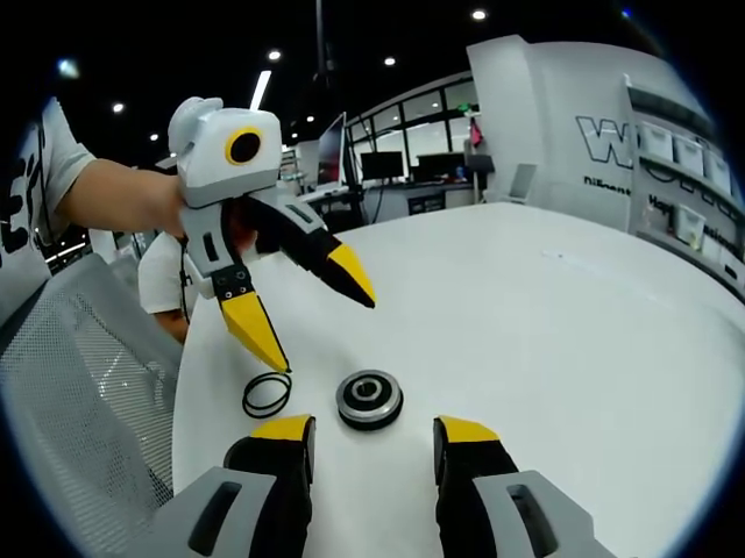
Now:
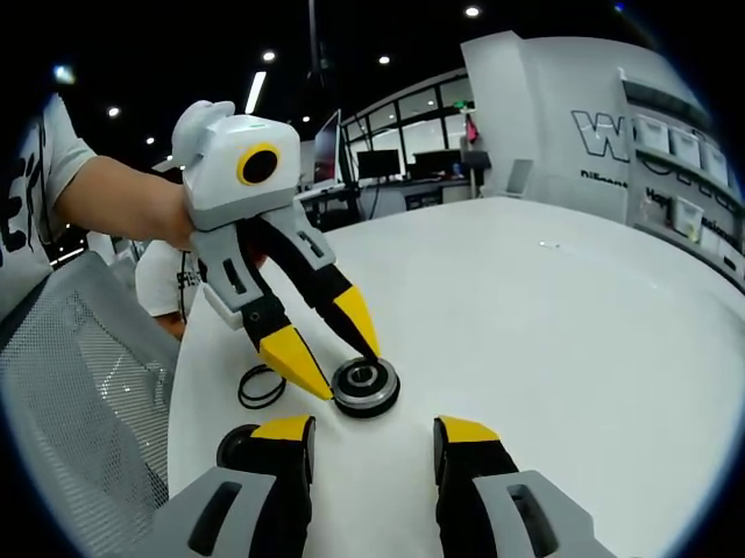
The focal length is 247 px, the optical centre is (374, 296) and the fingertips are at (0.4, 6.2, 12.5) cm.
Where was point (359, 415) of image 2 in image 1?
[363, 428]
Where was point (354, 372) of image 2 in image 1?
[359, 386]
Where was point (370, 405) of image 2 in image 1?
[374, 418]
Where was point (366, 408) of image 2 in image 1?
[370, 421]
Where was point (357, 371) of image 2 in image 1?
[362, 385]
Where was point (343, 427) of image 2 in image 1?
[348, 438]
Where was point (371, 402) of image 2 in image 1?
[375, 416]
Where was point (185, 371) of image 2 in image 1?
[188, 373]
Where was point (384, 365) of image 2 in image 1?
[388, 380]
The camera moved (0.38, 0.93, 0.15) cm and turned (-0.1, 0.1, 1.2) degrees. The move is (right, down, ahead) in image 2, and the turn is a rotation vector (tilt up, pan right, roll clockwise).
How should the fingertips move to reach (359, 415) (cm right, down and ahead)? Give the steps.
Same point in image 1: (363, 428)
Lens distortion: too large to triangulate
Depth by eye ≈ 13.7 cm
Right of the camera ≈ -0.9 cm
Down from the camera ≈ 7.2 cm
From the fingertips = (right, down, depth) - fingertips = (-0.9, 7.2, 13.7) - (0.4, 6.2, 12.5) = (-1.3, 1.0, 1.2) cm
Between the fingers? maybe
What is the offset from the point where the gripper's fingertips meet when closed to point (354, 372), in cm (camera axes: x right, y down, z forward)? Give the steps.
Same point in image 1: (359, 386)
Lens distortion: too large to triangulate
Depth by eye ≈ 15.1 cm
Right of the camera ≈ -1.3 cm
Down from the camera ≈ 4.9 cm
From the fingertips = (right, down, depth) - fingertips = (-1.3, 4.9, 15.1) - (0.4, 6.2, 12.5) = (-1.7, -1.3, 2.6) cm
Between the fingers? no
